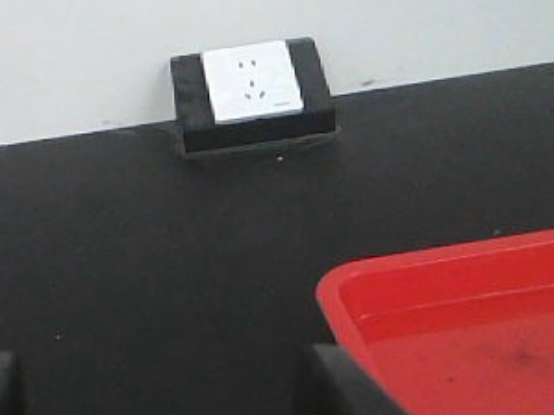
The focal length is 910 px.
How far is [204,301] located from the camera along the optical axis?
64.9cm

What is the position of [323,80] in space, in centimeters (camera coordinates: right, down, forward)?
(4.5, -12.3, 89.7)

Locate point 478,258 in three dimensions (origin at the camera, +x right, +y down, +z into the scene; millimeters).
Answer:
(131, 33, 625)

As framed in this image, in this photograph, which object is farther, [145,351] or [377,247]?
[377,247]

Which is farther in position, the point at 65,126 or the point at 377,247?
the point at 65,126

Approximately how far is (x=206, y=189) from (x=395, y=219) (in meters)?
0.169

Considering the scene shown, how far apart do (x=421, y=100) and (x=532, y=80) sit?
0.116 metres

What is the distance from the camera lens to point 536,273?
0.634 m

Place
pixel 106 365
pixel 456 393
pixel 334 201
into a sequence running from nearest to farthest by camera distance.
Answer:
1. pixel 456 393
2. pixel 106 365
3. pixel 334 201

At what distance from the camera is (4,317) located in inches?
25.31

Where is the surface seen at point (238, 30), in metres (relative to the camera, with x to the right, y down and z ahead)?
(-0.038, -0.177, 0.916)

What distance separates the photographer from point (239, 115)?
33.95 inches

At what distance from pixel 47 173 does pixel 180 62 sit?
0.173 m

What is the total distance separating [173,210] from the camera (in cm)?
77.2

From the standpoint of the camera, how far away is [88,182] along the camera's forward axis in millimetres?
827

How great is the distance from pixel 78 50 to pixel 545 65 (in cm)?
48.4

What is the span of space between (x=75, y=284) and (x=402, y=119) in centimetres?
38.0

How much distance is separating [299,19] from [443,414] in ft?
1.641

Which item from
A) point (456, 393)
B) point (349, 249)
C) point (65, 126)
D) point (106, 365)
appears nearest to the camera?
point (456, 393)

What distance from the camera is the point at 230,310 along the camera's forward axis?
63.7 cm

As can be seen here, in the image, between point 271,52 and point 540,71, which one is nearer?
point 271,52

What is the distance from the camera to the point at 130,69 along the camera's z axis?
35.87 inches

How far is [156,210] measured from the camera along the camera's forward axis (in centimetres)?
77.4
